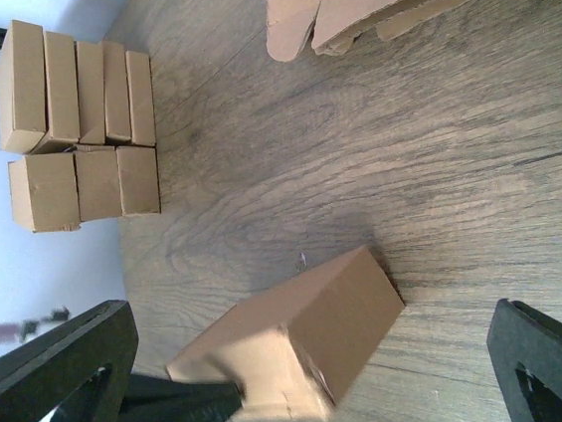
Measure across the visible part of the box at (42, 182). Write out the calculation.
Actual size ≈ 9.1 cm
Opposite edges: (40, 155), (47, 230)
Apparent size = √((47 - 40)² + (230 - 155)²) = 75 px
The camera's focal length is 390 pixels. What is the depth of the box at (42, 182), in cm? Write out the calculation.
Distance from the camera = focal length · actual size / apparent size = 390 · 9.1 / 75 = 47.3 cm
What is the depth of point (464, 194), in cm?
23.1
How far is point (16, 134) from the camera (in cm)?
46.8
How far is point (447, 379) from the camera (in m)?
0.245
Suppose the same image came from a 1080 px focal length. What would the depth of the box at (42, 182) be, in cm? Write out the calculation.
Distance from the camera = focal length · actual size / apparent size = 1080 · 9.1 / 75 = 131.0 cm
